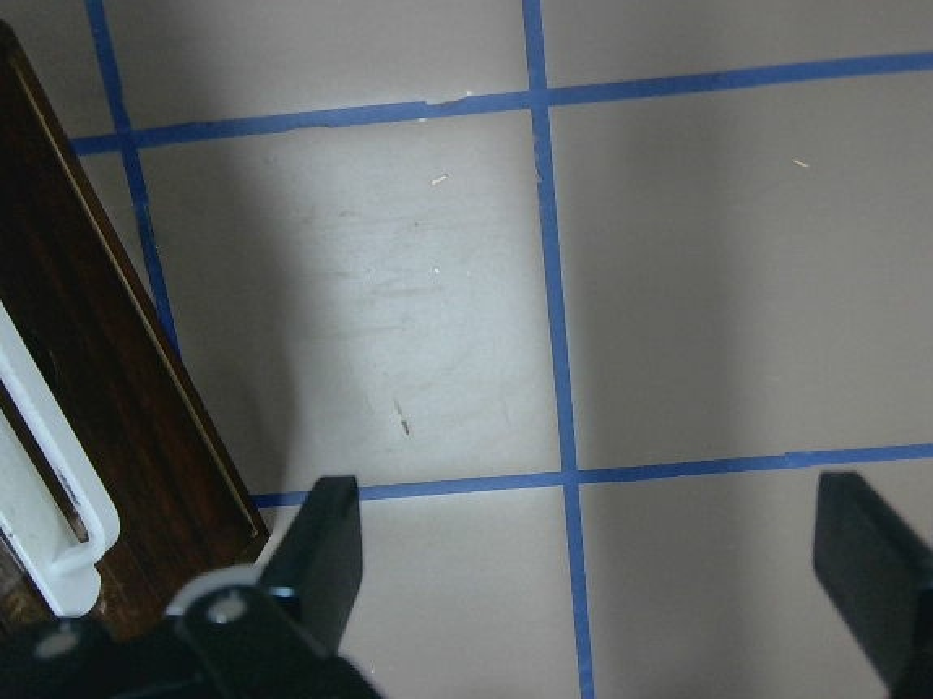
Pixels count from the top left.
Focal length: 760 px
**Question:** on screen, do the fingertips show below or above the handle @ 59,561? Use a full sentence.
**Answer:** In the picture, the fingertips are above the handle @ 59,561.

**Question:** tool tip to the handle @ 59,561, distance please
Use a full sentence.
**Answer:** Distance from the claw tips to the handle @ 59,561 is estimated at 10.6 in.

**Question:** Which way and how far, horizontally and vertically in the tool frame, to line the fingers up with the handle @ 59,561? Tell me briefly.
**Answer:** It's 8.4 in to the left and 3.9 in down.

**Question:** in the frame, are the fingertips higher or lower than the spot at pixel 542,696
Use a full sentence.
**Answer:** In the frame, the fingertips appear higher than the spot at pixel 542,696.

